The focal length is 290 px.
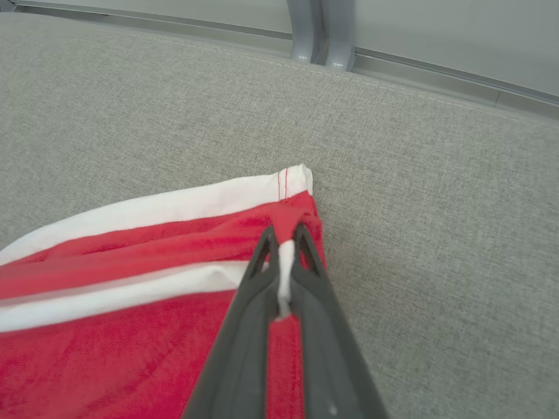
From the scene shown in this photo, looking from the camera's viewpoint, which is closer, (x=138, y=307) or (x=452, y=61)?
(x=138, y=307)

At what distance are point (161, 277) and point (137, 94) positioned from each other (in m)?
0.141

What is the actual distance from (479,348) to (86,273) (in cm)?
19.5

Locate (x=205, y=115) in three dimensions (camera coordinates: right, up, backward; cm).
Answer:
(-4.9, 6.3, -19.6)

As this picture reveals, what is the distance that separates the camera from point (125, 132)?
200 millimetres

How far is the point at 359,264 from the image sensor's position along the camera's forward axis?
0.150 meters

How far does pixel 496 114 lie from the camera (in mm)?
167

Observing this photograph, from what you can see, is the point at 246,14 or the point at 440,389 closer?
the point at 440,389

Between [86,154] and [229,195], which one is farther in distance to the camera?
[86,154]

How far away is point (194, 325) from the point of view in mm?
150

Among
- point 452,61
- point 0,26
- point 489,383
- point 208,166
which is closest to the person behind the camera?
point 489,383

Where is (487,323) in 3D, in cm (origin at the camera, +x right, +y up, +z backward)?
(9.5, -5.2, -13.4)

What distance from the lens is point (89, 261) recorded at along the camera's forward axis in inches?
6.37

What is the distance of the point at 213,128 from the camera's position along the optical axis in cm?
19.1

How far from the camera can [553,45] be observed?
339mm

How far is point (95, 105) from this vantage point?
213mm

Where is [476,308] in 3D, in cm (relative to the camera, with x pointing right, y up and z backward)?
(9.1, -4.6, -13.6)

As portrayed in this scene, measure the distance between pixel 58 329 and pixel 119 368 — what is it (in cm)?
4.4

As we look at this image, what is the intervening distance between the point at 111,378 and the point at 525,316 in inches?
7.97

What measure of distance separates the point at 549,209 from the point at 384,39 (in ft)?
1.302

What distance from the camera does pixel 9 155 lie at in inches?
8.38

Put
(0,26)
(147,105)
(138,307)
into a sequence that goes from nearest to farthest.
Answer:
(138,307) → (147,105) → (0,26)

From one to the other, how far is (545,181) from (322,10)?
421 mm
